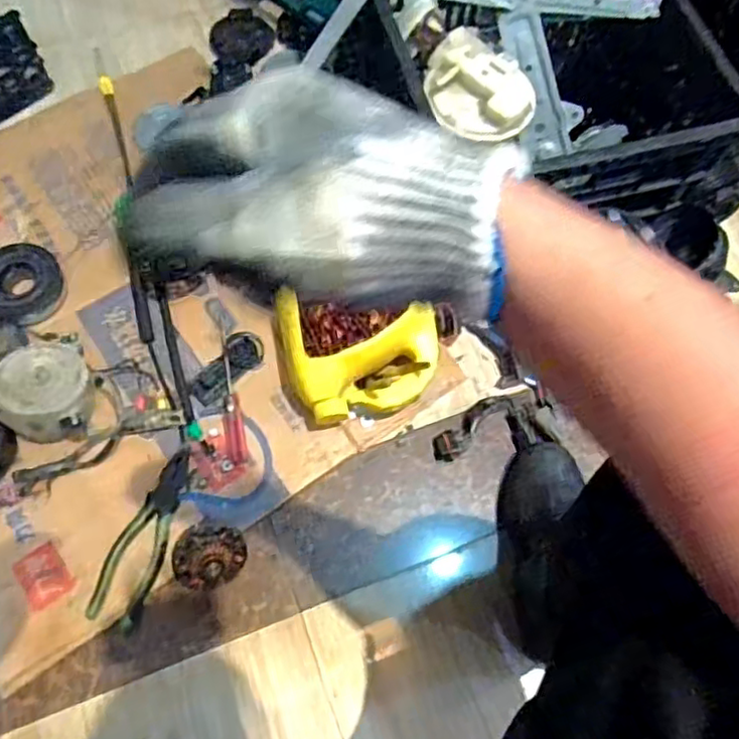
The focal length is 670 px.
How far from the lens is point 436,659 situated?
2.424 ft

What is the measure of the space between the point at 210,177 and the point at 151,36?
1074 millimetres

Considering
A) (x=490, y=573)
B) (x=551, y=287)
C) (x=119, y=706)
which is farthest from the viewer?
(x=490, y=573)

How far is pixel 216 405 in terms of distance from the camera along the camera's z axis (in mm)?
819

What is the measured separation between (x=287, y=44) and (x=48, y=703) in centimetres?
97.5

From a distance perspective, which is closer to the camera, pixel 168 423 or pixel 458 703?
pixel 458 703

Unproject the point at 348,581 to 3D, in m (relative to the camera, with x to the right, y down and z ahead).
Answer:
(-0.024, 0.243, 0.764)

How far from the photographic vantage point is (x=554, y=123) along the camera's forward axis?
31.83 inches

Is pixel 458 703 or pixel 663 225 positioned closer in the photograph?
pixel 458 703

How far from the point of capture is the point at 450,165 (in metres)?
0.202

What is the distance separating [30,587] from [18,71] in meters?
0.735

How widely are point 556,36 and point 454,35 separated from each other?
0.511ft

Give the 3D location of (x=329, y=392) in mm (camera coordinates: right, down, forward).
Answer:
(-46, 26, 764)

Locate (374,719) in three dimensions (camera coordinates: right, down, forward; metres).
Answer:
(0.005, 0.373, 0.711)

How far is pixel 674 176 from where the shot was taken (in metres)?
0.739

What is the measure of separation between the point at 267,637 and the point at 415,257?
2.092ft

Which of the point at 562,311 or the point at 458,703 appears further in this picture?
the point at 458,703

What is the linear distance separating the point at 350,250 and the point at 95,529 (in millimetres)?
651

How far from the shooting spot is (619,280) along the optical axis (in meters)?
0.210

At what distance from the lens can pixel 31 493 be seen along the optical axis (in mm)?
775

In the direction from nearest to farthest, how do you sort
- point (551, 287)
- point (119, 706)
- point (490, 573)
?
1. point (551, 287)
2. point (119, 706)
3. point (490, 573)

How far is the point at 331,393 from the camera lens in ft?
2.511

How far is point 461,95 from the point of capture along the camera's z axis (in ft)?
2.319
